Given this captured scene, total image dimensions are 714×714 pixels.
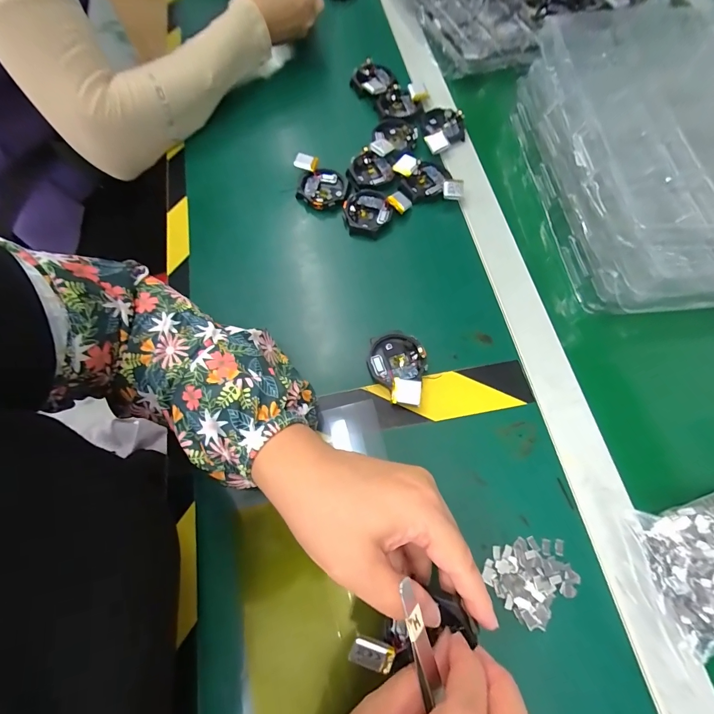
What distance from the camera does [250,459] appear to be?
0.200 m

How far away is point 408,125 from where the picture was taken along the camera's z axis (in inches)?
16.79

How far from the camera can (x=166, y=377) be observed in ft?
0.734

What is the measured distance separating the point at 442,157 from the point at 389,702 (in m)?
0.468

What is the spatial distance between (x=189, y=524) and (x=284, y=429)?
5.03 inches

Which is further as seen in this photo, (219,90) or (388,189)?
(219,90)

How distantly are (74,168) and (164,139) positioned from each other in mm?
192

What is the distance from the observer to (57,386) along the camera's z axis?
20.8cm

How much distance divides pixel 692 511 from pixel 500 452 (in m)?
0.135

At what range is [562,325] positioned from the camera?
0.402 m

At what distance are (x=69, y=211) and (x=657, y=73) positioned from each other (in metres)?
0.786

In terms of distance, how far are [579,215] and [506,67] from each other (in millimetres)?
286

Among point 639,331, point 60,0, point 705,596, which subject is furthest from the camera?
point 639,331

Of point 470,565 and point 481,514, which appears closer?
point 470,565

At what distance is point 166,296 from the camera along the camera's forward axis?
0.248 m

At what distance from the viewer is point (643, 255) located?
0.285 meters

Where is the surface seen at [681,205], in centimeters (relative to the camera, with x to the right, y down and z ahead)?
(28.2, -13.2, 31.0)

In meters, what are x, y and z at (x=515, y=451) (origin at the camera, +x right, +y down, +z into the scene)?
(0.126, 0.076, 0.284)

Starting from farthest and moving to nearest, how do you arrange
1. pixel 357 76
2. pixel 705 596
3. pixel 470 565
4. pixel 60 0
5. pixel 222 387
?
pixel 357 76 → pixel 60 0 → pixel 705 596 → pixel 222 387 → pixel 470 565

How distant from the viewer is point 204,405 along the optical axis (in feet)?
0.669

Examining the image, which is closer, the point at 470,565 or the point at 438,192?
the point at 470,565

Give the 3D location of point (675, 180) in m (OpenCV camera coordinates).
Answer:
(0.283, -0.156, 0.316)

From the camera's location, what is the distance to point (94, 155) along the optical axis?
381mm
